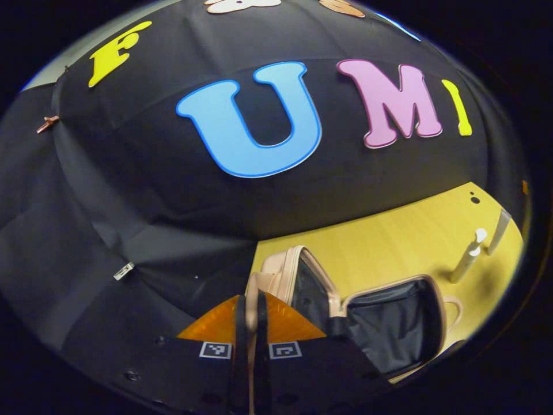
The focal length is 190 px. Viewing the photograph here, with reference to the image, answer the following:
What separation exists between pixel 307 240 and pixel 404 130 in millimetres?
549

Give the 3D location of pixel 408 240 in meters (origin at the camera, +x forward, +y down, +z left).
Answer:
(0.493, 0.117, -0.443)

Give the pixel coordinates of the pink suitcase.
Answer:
[391, 323]

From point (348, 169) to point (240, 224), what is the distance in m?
0.395

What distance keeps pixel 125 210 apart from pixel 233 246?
0.430 meters

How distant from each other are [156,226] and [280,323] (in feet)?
2.136

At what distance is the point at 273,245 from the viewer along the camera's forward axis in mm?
688

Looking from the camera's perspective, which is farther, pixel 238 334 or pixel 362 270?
pixel 362 270

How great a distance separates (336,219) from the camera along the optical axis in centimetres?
62.8

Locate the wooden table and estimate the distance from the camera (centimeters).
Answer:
(391, 242), 51.6 centimeters

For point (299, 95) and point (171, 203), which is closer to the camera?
point (299, 95)

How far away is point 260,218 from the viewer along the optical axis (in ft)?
1.982

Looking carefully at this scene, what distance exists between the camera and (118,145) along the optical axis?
1.220 ft

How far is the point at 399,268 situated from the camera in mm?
419

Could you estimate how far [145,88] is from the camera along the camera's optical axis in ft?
0.969

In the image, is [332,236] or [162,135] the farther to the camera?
[332,236]

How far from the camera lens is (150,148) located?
15.82 inches

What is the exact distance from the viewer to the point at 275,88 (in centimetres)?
36.1

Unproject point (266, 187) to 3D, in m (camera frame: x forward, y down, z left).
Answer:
(0.530, -0.066, 0.027)
